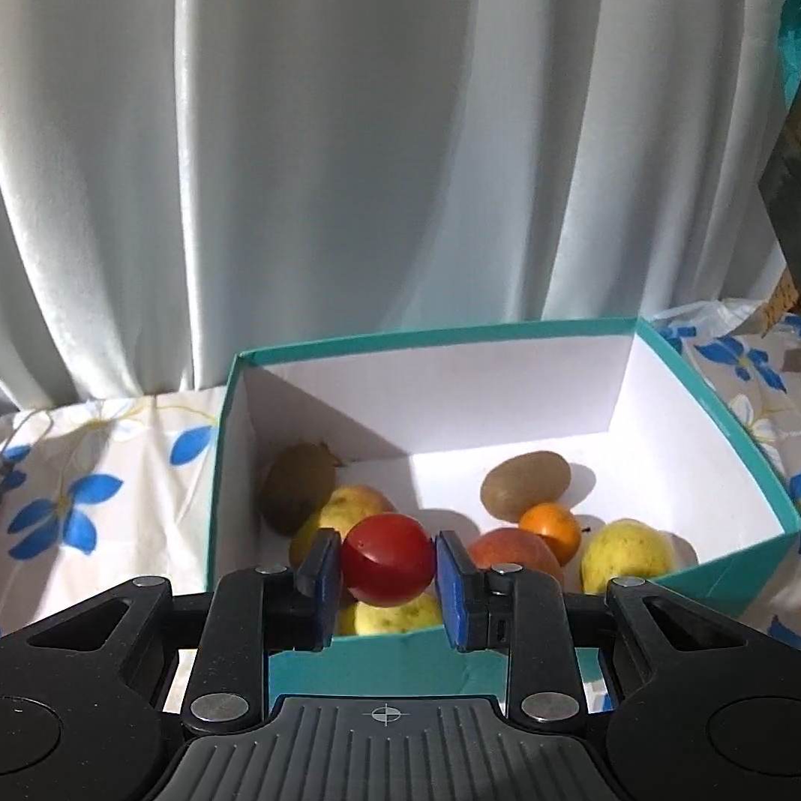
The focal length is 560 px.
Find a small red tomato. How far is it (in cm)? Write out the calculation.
Pixel: (388, 562)
Opposite edges: (387, 513), (387, 607)
Apparent size = 607 - 513 = 94 px
True size ≈ 2.5 cm
Depth = focal length * true size / apparent size = 560 * 2.5 / 94 = 14.9 cm
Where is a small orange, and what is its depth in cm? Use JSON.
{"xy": [551, 521], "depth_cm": 32.2}
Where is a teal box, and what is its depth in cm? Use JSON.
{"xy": [418, 412], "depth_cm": 39.9}
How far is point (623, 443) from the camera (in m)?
0.417
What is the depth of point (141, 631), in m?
0.075
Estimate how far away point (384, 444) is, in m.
0.413
